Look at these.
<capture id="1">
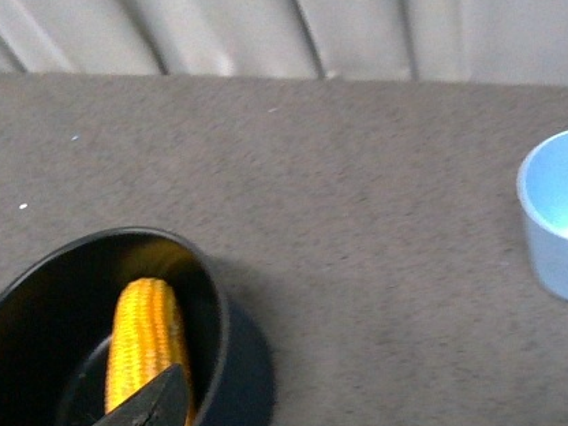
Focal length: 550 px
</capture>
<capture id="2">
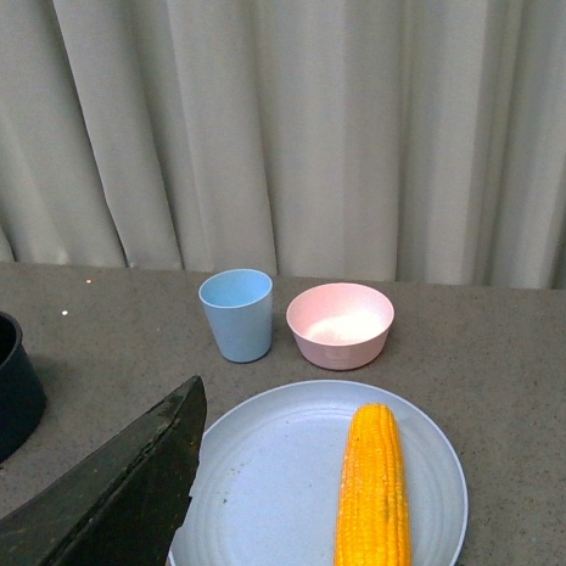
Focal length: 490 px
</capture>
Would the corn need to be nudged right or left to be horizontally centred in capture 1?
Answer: right
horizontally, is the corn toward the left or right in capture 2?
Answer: right
